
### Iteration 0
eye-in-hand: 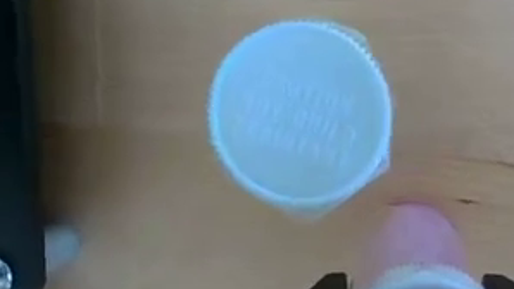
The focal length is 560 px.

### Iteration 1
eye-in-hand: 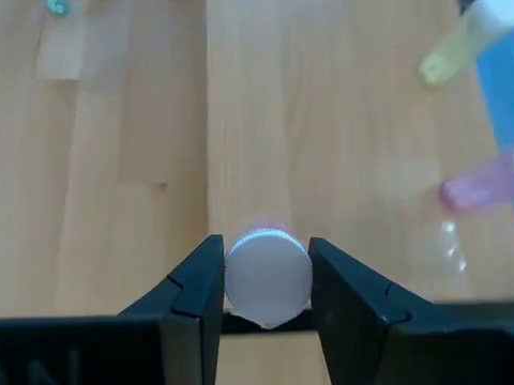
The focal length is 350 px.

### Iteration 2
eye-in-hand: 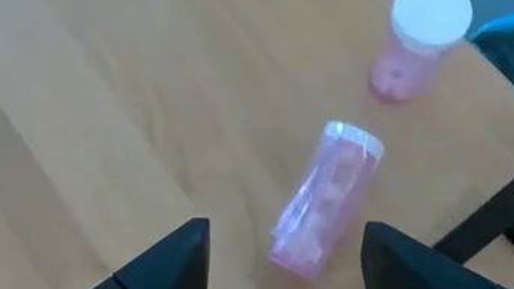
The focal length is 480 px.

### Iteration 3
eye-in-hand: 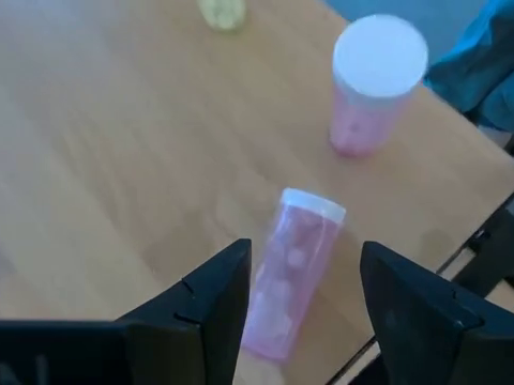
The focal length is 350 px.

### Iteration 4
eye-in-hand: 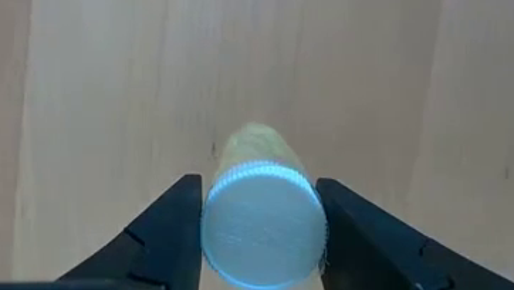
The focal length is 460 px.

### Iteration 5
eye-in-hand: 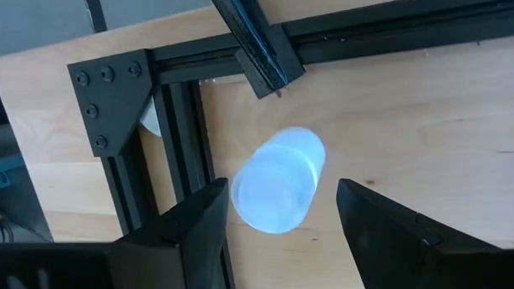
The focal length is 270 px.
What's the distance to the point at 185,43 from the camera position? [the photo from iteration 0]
14.8 cm
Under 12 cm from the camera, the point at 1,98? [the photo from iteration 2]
no
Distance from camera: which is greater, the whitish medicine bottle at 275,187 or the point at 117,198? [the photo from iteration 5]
the point at 117,198
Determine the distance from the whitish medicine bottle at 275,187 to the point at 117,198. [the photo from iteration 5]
13.9 cm
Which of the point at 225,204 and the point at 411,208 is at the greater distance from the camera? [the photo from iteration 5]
the point at 411,208
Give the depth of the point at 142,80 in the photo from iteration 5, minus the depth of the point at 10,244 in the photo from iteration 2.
-20.7 cm
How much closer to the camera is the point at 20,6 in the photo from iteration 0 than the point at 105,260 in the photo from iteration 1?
17.8 cm
